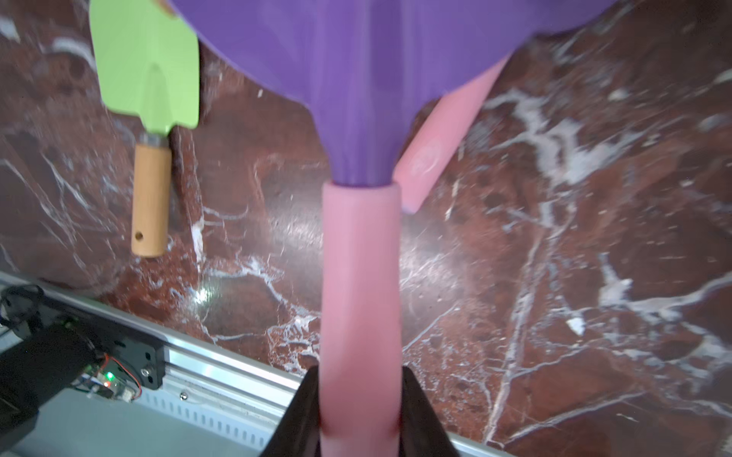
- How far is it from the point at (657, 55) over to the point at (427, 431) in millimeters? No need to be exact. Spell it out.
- two hundred eleven millimetres
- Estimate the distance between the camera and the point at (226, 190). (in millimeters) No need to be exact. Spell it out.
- two hundred eleven millimetres
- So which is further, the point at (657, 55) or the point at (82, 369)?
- the point at (82, 369)
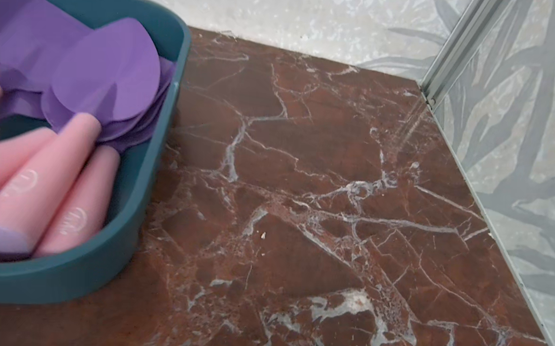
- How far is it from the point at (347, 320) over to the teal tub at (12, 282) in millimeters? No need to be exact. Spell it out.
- one hundred ninety-four millimetres
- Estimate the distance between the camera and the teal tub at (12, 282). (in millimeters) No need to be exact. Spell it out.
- one hundred fifty-two millimetres
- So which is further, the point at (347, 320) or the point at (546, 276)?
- the point at (546, 276)
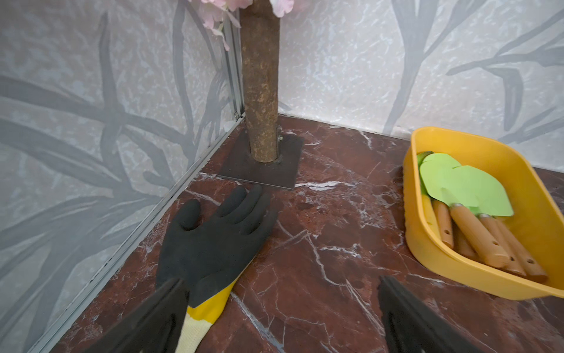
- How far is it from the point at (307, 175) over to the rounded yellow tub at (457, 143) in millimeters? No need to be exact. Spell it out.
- two hundred seventy-eight millimetres
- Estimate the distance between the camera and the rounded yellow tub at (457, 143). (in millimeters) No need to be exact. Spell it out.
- three hundred fifty-nine millimetres
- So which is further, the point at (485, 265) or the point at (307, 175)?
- the point at (307, 175)
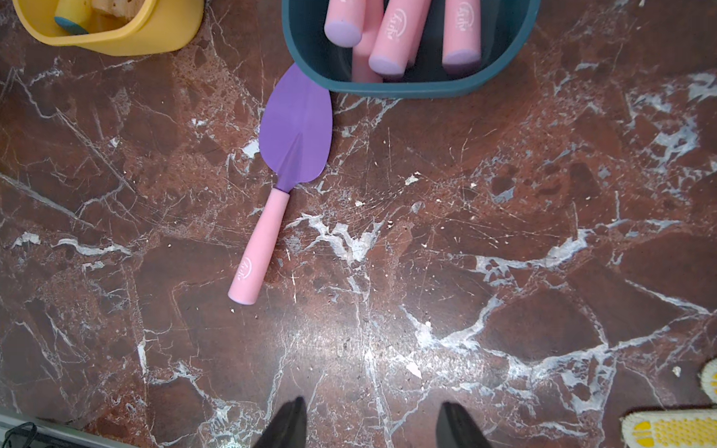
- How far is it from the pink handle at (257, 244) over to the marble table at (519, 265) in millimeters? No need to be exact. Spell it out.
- two hundred twenty-five millimetres
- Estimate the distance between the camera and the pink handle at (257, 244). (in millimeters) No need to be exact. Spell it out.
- two hundred ninety-eight millimetres
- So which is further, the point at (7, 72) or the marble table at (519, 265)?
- the point at (7, 72)
